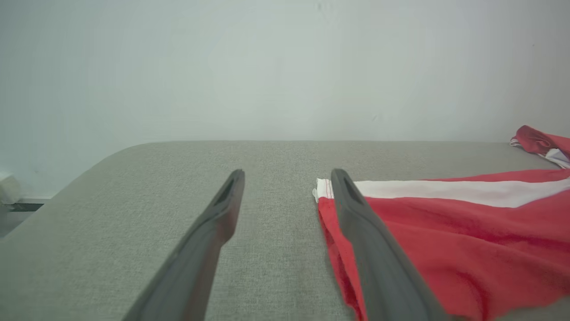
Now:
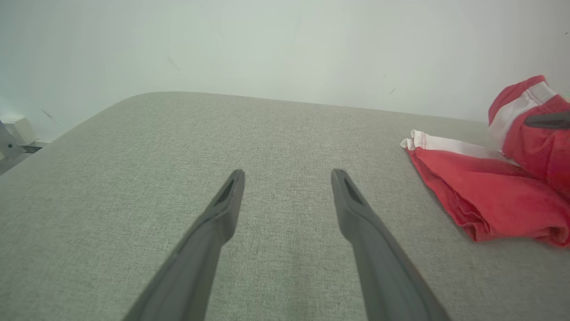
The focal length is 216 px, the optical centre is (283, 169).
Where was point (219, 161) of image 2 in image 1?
hidden
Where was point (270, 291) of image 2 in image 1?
out of view
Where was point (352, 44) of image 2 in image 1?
[334, 77]
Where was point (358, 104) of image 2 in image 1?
[347, 132]
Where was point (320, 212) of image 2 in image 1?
[317, 287]
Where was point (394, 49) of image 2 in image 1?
[375, 78]
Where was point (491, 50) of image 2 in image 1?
[471, 69]
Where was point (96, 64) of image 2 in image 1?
[81, 118]
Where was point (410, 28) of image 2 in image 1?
[389, 57]
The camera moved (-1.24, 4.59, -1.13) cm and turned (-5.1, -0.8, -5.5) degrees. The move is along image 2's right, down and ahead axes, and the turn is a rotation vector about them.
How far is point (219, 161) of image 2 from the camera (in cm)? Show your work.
In image 1: hidden, so can't triangulate
Estimated depth ~ 24.9 cm
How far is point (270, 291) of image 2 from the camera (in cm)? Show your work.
In image 1: out of view, so can't triangulate
Estimated depth ~ 15.3 cm
